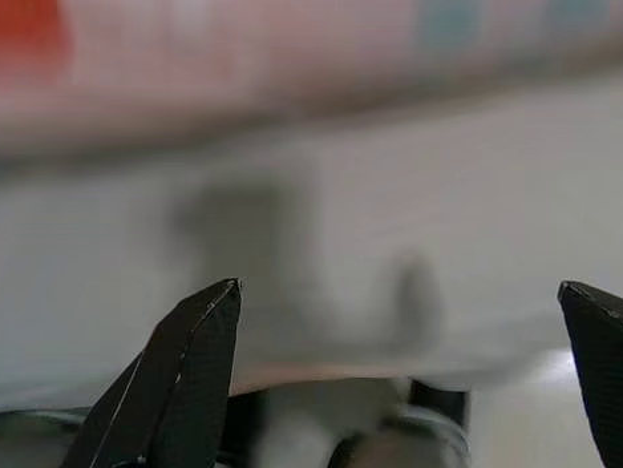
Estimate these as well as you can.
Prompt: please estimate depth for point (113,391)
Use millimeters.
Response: 78 millimeters

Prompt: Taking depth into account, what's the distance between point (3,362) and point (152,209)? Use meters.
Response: 0.103 meters

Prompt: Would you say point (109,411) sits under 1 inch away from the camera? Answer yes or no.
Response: no

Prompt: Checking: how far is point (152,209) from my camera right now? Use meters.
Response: 0.242 meters

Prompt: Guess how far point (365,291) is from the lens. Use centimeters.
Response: 21.7 centimeters

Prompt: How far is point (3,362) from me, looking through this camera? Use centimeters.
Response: 26.2 centimeters

